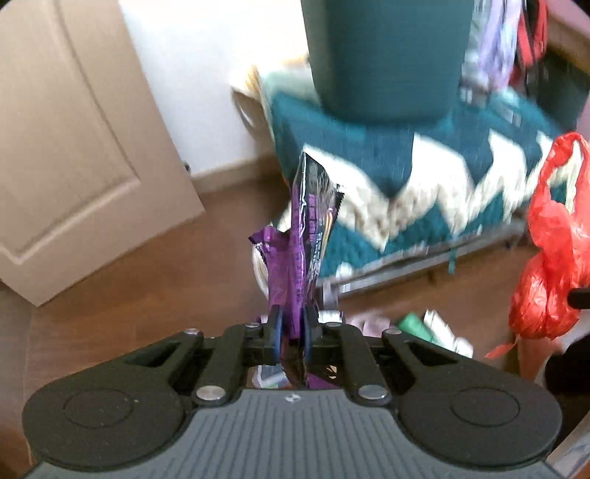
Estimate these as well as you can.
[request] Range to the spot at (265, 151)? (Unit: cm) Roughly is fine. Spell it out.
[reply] eighty-three centimetres
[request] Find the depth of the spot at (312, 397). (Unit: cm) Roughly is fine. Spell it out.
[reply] six centimetres
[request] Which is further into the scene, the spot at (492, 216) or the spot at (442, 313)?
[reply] the spot at (442, 313)
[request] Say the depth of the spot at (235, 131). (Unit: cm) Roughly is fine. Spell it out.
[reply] seventy-three centimetres
